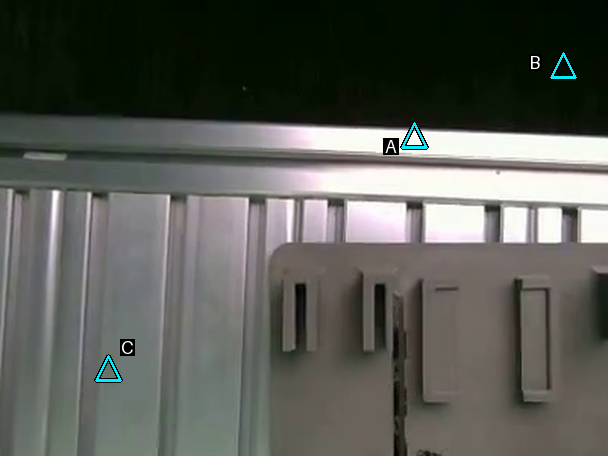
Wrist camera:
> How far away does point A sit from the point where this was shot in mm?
300
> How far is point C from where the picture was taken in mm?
305
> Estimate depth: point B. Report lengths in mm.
1075
